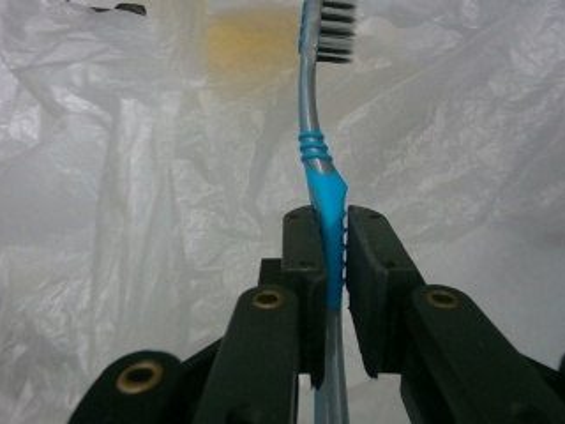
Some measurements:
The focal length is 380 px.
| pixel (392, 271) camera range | 7.2 centimeters |
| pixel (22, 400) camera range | 16.2 centimeters |
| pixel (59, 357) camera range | 16.9 centimeters |
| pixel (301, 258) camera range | 7.6 centimeters |
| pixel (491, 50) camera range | 25.8 centimeters |
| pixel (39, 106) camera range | 23.6 centimeters |
